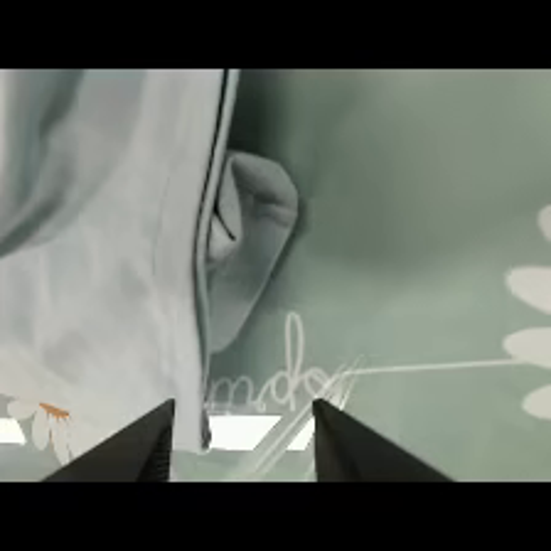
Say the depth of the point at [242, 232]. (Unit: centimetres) roughly 21 cm
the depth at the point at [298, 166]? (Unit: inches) roughly 8 in
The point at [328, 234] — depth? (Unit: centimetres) roughly 20 cm
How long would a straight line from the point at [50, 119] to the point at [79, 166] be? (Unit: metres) roughly 0.02 m
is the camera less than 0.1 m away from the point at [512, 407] no
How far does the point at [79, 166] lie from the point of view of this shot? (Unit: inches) roughly 9 in
